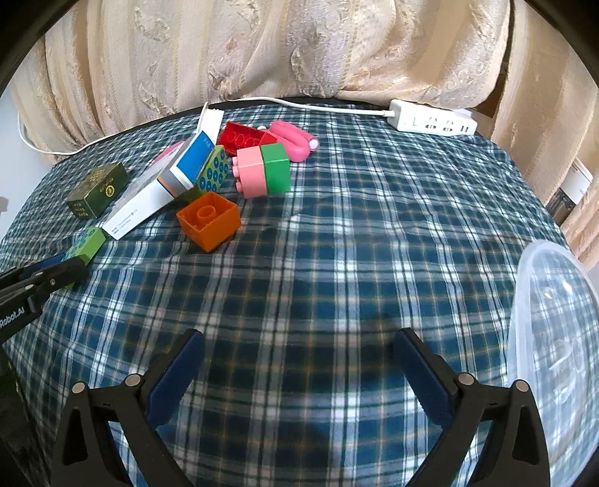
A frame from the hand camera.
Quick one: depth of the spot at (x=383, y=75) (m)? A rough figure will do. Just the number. 0.28
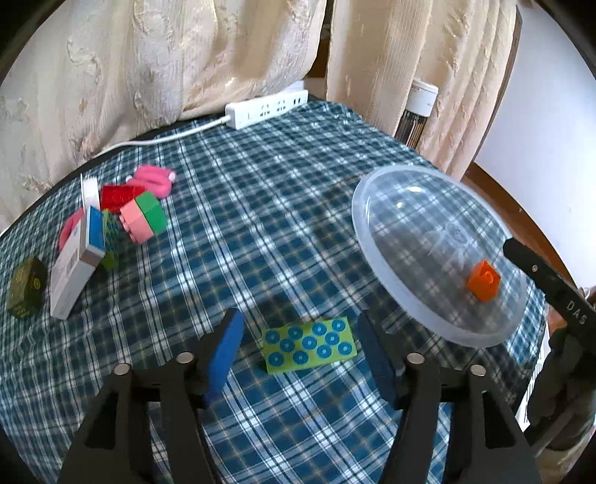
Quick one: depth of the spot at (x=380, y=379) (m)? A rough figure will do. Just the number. 0.07
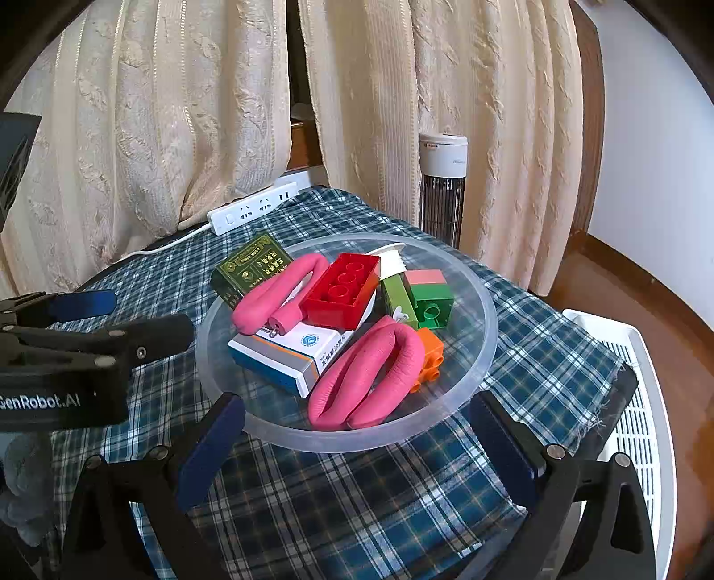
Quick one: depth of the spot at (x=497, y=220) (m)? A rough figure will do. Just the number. 0.83
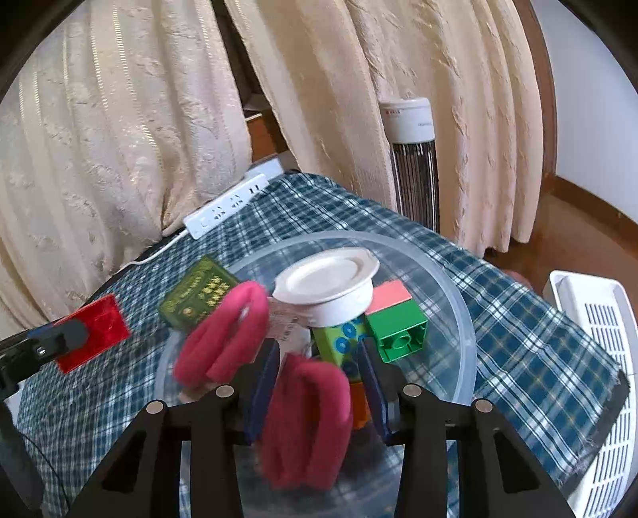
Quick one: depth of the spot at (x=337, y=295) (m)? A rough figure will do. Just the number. 0.12
